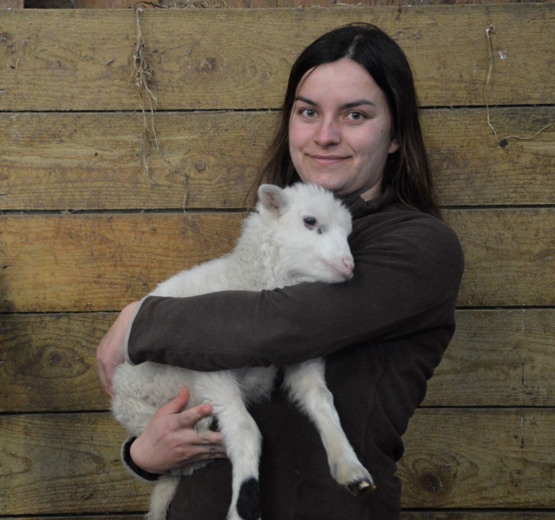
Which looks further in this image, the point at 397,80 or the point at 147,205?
the point at 147,205

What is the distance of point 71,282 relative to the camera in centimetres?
251

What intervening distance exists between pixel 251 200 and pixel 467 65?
0.96m

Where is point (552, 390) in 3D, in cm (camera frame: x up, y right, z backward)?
(-50, 106, -251)

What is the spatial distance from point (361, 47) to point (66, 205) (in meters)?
1.30

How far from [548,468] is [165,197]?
183 cm

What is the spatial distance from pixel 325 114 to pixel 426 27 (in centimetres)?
89

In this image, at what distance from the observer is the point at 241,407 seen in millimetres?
1569

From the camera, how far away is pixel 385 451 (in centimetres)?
158

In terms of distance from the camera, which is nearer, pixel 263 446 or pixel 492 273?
pixel 263 446

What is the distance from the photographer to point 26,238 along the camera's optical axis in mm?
2486

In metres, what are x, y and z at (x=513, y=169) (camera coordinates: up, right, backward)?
(0.35, 0.90, -2.49)

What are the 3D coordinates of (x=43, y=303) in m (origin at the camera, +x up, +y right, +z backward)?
(-0.17, -0.90, -2.51)

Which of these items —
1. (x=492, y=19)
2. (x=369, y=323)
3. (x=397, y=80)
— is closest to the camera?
(x=369, y=323)

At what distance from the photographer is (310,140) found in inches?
72.8

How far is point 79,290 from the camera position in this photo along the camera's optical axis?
251 cm

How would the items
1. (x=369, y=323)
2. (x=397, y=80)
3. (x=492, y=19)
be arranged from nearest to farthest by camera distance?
(x=369, y=323)
(x=397, y=80)
(x=492, y=19)

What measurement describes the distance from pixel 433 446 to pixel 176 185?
1434 mm

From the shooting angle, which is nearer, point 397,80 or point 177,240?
point 397,80

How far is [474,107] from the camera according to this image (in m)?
2.49

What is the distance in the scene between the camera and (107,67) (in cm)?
247

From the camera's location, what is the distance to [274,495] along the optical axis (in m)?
1.51

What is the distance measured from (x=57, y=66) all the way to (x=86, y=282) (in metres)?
0.82
